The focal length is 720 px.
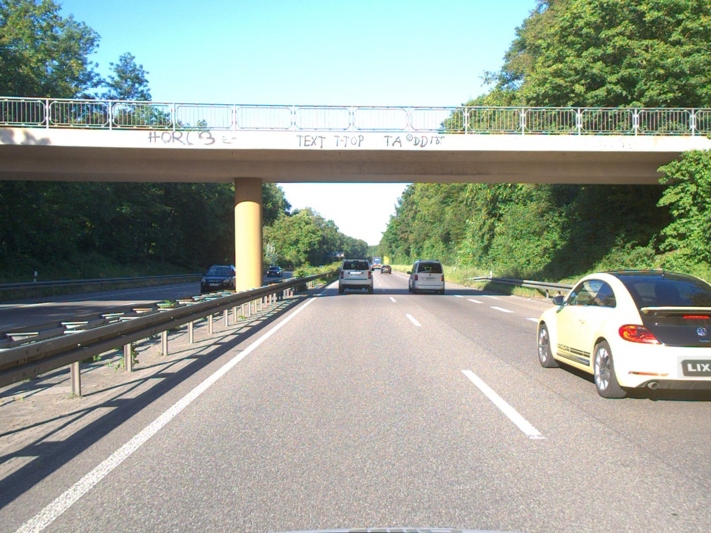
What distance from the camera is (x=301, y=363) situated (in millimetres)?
11039

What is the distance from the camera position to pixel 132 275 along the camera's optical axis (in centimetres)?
5893

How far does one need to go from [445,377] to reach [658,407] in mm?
3121

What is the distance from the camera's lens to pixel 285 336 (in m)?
15.1

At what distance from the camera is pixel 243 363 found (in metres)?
11.0

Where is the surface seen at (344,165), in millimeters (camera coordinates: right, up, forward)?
(-417, 3727, 27718)

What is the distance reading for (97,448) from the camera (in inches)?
235

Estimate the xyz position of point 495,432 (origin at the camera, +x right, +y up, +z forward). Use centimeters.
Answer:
(129, -146, 660)

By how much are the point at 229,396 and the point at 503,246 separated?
2019 inches

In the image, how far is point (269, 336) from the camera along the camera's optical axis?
49.2 ft

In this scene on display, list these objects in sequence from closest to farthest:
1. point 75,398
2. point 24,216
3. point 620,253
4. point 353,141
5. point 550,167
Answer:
point 75,398, point 353,141, point 550,167, point 620,253, point 24,216

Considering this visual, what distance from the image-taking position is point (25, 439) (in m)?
6.45

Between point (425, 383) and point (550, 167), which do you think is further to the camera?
point (550, 167)

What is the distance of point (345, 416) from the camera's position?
738 cm

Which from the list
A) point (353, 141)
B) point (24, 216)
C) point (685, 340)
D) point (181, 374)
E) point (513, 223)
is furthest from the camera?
point (513, 223)

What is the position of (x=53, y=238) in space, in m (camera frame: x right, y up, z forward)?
(-20.16, 1.78, 48.18)

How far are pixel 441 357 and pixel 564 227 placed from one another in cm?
3449

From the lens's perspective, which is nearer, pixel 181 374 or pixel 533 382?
pixel 533 382

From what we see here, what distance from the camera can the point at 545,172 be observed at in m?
28.1

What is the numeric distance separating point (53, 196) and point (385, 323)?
121ft

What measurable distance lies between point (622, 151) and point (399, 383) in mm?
20546

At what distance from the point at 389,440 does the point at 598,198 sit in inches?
1251

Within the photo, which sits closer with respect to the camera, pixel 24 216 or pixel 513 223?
pixel 24 216
